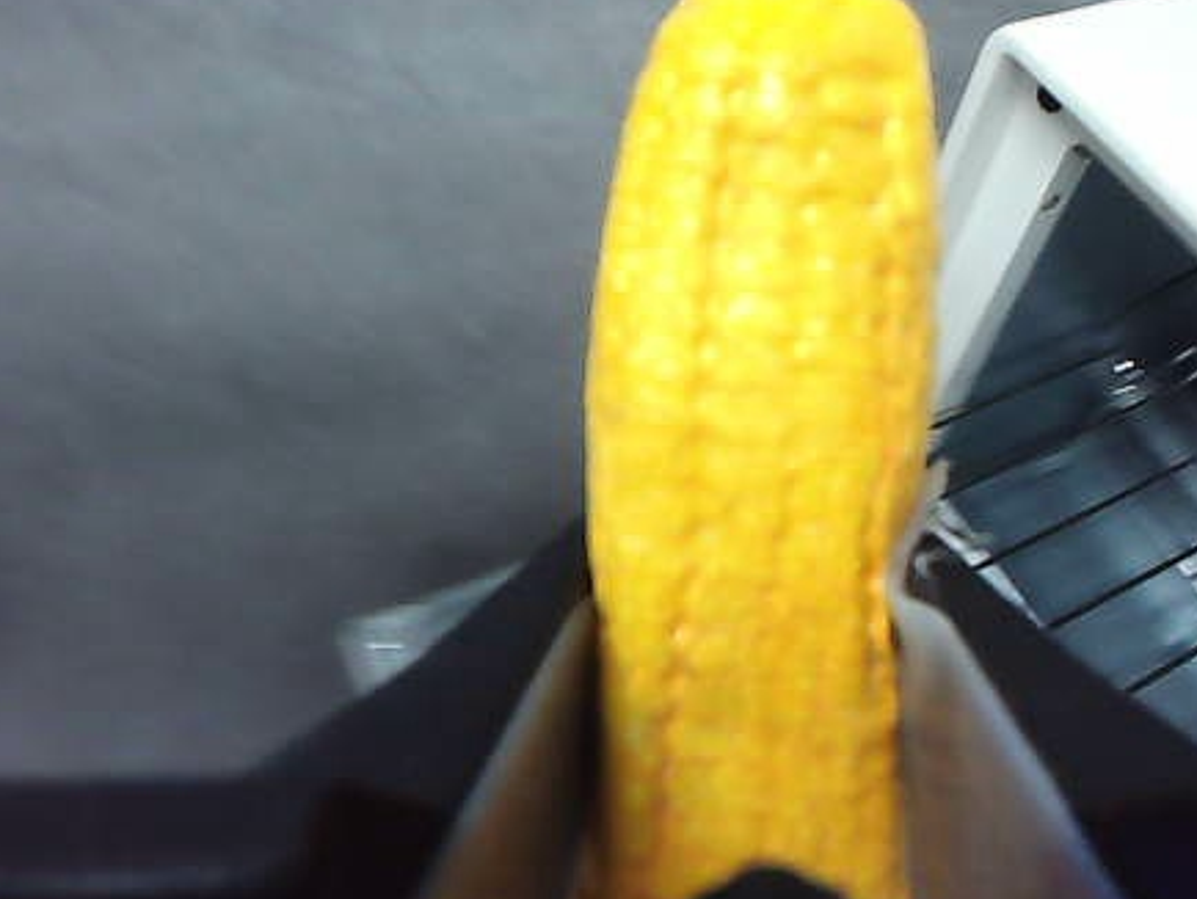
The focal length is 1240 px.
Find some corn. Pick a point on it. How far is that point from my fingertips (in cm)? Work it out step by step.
Where the fingertips would meet: pixel (749, 549), depth ≈ 13.4 cm
Corn: pixel (768, 257), depth ≈ 10.5 cm
Forward = object depth - fingertip depth = 10.5 - 13.4 = -2.9 cm
Right of the fingertips ≈ 0.2 cm
Down from the fingertips ≈ -3.0 cm
Straight-line distance = sqrt(forward^2 + right^2 + down^2) = sqrt((-2.9)^2 + 0.2^2 + (-3.0)^2) = 4.2 cm
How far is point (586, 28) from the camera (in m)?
0.598
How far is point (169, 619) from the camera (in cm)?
36.0
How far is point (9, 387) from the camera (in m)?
0.402
